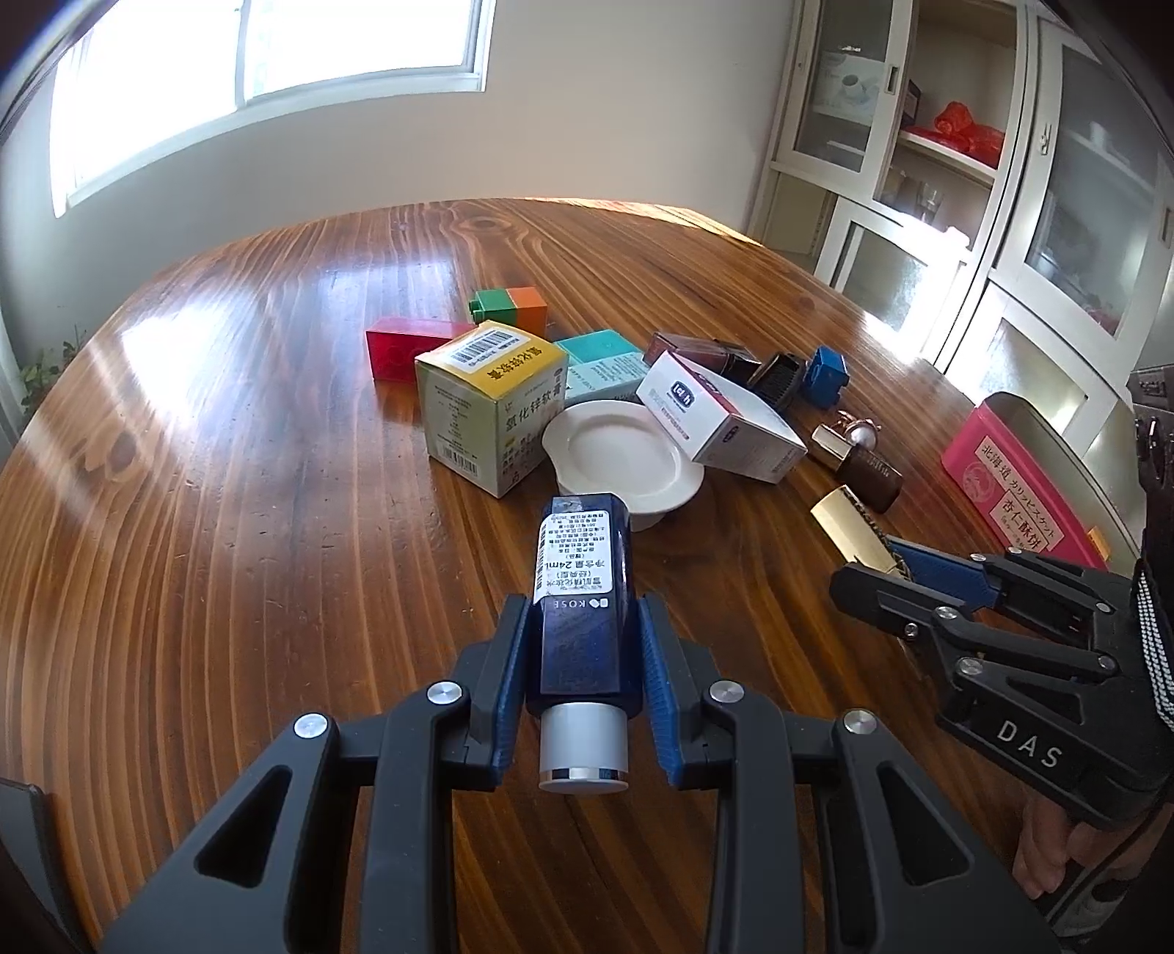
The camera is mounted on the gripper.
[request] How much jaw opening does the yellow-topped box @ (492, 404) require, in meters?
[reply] 0.055
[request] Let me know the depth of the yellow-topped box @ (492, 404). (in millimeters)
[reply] 147
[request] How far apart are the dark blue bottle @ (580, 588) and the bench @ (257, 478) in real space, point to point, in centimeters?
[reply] 16.5
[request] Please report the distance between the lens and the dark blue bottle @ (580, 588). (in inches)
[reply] 4.5
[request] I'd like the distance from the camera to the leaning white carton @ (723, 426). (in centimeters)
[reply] 15.6
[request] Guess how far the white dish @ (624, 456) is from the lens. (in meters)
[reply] 0.183
